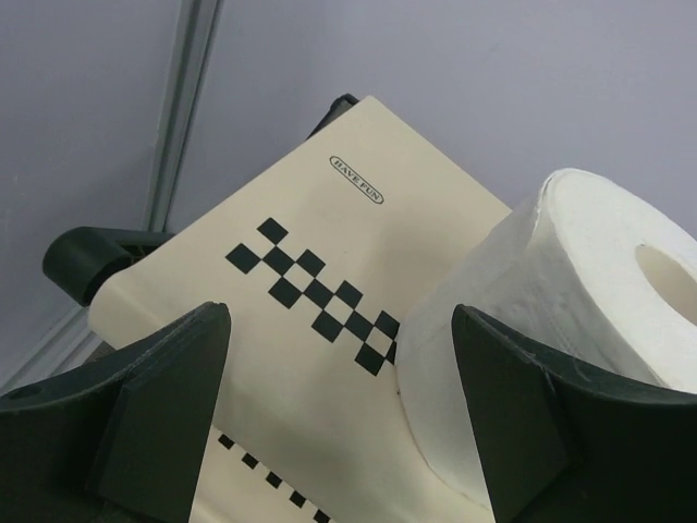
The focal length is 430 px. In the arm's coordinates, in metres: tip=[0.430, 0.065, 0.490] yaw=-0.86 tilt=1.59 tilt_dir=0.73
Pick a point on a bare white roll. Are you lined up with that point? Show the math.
Bare white roll: pixel (586, 269)
Going straight down, the gripper lands at: (298, 364)
Gap right in the picture ~ 0.050 m
Gap up in the picture ~ -0.005 m (as if seen from straight overhead; perspective puts the point's pixel above the landing spot)
Picture right, in the arm's axes = (cos(yaw), sin(yaw)) = (cos(-0.86), sin(-0.86)) = (0.652, -0.758)
Picture up, in the arm's axes = (-sin(yaw), cos(yaw)) = (0.758, 0.652)
Move = gap right * picture right + gap up * picture up = 0.050 * (0.652, -0.758) + (-0.005) * (0.758, 0.652) = (0.029, -0.041) m
New position = tip + move = (0.430, 0.065) + (0.029, -0.041) = (0.459, 0.024) m
Distance to move = sqrt(0.029**2 + (-0.041)**2) = 0.050 m
Lined up (within 0.02 m)? 0.050 >= 0.02, so no
